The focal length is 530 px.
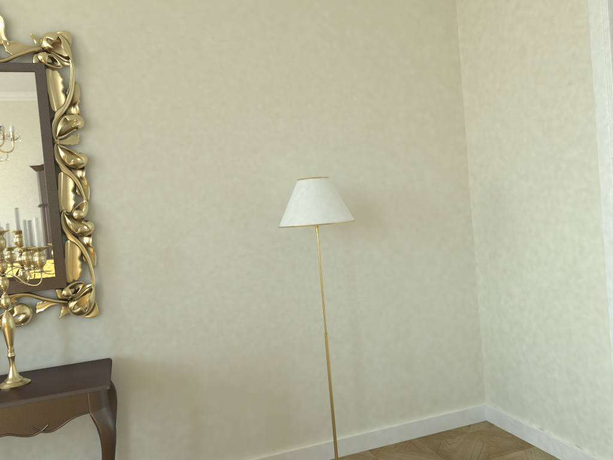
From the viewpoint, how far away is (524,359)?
117 inches

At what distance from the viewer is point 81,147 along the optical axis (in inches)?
101

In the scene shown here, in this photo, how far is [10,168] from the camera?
95.1 inches

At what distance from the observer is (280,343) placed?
114 inches

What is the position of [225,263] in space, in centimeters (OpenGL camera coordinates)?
(-43, -18, -279)

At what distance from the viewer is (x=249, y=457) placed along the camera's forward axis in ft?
9.31

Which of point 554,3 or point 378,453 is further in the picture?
point 378,453

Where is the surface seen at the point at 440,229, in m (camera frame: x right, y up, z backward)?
(0.82, 0.00, -3.22)

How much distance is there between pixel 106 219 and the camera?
2596 millimetres

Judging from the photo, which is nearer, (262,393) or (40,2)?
(40,2)

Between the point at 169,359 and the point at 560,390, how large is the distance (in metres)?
2.01

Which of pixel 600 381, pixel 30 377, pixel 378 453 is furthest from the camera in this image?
pixel 378 453

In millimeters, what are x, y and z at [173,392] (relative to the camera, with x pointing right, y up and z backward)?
(-676, -829, -2706)

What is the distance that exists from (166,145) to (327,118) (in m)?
0.90

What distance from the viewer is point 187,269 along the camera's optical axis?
2.73 metres

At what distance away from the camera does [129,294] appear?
2634mm

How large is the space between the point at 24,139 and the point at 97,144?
32 cm

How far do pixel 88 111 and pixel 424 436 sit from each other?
2.58 metres

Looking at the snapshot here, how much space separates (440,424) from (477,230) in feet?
3.91

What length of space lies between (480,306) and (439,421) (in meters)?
0.74

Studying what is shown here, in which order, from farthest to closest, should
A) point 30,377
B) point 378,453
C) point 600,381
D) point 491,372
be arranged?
point 491,372 > point 378,453 > point 600,381 > point 30,377

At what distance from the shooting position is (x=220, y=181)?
2780mm

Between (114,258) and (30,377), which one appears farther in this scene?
(114,258)
